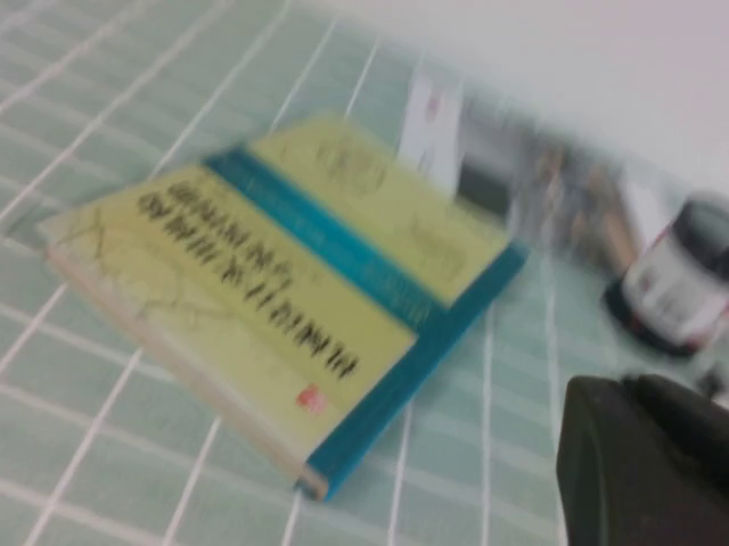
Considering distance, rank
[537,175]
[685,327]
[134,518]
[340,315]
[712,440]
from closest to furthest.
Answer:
1. [712,440]
2. [134,518]
3. [340,315]
4. [685,327]
5. [537,175]

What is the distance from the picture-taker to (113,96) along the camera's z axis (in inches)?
18.92

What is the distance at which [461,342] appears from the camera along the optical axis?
0.444 m

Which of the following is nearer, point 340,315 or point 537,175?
point 340,315

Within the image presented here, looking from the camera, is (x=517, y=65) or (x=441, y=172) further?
(x=517, y=65)

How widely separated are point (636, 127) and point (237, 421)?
1.994 feet

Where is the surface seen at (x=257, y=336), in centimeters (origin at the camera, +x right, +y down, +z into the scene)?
(-5.0, 2.8, 35.1)

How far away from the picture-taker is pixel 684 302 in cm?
49.3

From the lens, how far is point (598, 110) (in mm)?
755

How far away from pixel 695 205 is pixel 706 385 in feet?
0.442

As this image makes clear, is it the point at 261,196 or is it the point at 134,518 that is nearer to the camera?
the point at 134,518

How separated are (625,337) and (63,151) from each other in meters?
0.411

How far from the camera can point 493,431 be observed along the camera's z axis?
1.318 feet

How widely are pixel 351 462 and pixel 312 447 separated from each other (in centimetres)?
2.0

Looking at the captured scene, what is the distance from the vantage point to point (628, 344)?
516 millimetres

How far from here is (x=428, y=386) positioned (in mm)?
406

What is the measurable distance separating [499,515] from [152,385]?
0.190 metres

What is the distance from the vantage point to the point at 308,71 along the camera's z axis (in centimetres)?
62.1

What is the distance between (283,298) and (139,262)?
0.076 meters

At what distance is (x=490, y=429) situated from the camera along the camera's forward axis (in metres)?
0.402

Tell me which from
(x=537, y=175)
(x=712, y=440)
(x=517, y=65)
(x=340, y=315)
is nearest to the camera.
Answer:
(x=712, y=440)

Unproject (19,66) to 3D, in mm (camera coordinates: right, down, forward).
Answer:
(-224, -143, 462)

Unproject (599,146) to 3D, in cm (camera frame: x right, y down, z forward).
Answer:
(26.5, -14.8, 75.8)
